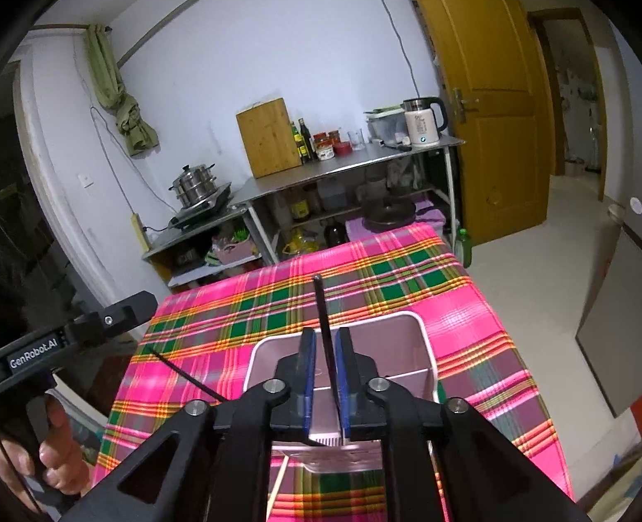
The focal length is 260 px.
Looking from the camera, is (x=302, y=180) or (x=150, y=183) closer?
(x=302, y=180)

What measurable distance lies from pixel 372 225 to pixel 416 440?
1321 millimetres

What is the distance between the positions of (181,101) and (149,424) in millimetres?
1719

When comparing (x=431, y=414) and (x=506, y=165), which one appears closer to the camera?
(x=431, y=414)

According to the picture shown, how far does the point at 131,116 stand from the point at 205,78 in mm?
542

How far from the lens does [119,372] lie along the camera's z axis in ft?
4.849

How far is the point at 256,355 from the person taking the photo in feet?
0.711

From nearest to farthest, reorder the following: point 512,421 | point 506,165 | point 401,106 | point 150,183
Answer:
point 512,421, point 401,106, point 506,165, point 150,183

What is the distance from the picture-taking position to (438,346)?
0.986ft

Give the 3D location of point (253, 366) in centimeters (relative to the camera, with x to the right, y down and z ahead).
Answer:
(-6.0, 9.3, 20.6)

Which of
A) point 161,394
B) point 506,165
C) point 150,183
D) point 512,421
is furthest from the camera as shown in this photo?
point 150,183

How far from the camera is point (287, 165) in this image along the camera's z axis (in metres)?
1.441

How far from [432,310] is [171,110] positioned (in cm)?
180.8

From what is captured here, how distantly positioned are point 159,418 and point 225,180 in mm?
1517

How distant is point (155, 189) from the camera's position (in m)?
1.445

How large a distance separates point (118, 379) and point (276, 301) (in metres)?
1.991

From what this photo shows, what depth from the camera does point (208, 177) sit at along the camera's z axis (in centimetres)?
127.5

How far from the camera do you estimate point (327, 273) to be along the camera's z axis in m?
0.521

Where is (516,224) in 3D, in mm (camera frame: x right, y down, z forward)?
(1349, -269, 1370)

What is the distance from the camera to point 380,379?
0.080 metres

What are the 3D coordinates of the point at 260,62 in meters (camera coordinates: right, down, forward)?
(-0.363, -1.202, 1.154)

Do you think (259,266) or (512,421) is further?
(259,266)

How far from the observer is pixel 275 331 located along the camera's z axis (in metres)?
0.421
